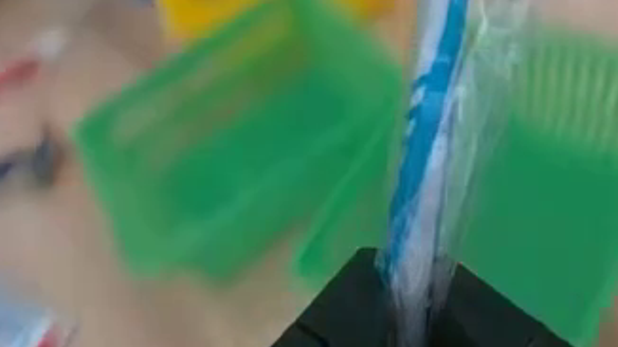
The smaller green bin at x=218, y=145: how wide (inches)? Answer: About 6.0 inches.
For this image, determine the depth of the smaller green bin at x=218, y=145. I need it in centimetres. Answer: It's roughly 36.5 centimetres from the lens.
